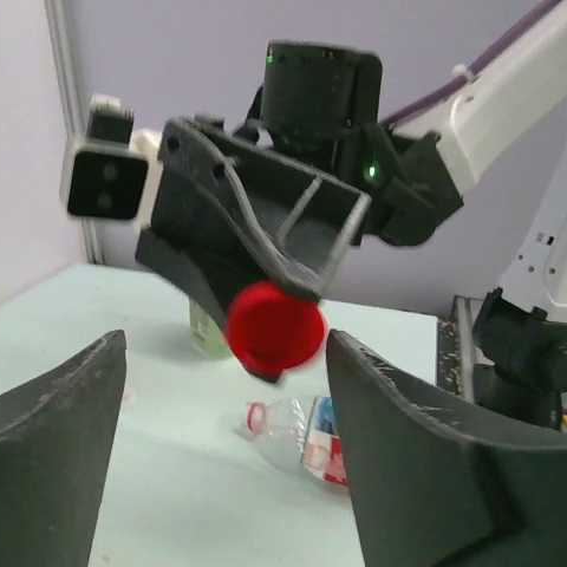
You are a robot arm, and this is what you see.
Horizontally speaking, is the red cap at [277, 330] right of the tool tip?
yes
